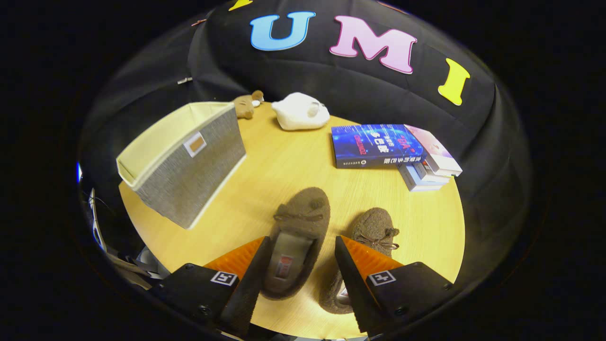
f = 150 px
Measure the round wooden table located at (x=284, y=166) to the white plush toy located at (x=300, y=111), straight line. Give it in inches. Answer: 8.2 inches.
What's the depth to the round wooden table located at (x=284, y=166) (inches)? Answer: 15.6 inches.
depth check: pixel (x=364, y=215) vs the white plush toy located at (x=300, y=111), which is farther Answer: The white plush toy located at (x=300, y=111).
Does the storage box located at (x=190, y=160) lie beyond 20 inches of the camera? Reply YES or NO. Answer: NO.
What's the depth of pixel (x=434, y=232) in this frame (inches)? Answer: 10.7 inches.
